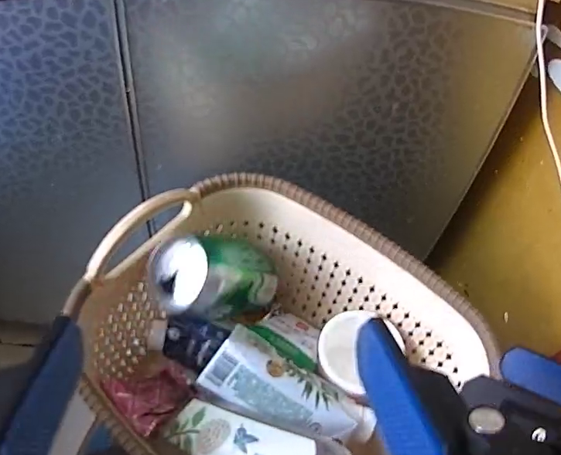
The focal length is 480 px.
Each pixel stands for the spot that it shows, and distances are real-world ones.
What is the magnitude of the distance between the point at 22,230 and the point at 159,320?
0.27 metres

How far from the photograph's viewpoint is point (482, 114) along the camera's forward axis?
0.43 metres

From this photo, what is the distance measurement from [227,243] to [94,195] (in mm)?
198

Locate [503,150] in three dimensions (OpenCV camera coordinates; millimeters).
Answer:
(256, -84, 497)

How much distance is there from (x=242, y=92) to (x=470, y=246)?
1.148ft

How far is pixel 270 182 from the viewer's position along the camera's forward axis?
15.13 inches

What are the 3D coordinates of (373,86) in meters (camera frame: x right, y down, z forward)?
(0.084, -0.123, 0.402)

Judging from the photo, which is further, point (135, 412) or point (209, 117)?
point (209, 117)

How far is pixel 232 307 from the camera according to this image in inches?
15.37

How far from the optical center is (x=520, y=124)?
0.46m

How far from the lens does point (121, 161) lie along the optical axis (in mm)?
453

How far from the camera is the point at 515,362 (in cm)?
21.0

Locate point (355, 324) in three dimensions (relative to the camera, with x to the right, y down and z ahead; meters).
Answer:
(0.062, 0.079, 0.383)

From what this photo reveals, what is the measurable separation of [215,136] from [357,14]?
17.5 cm

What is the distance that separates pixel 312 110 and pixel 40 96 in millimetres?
247

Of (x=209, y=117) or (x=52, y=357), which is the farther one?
(x=209, y=117)

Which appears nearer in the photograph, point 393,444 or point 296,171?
point 393,444

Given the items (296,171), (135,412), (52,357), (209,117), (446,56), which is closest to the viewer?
(52,357)

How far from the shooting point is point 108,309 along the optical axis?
1.110 feet

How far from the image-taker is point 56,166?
449 millimetres

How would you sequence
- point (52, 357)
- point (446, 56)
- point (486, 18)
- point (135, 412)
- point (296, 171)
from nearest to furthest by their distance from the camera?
point (52, 357), point (135, 412), point (486, 18), point (446, 56), point (296, 171)

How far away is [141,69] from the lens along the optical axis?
36.9 centimetres

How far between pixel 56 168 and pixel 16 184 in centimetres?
6.0
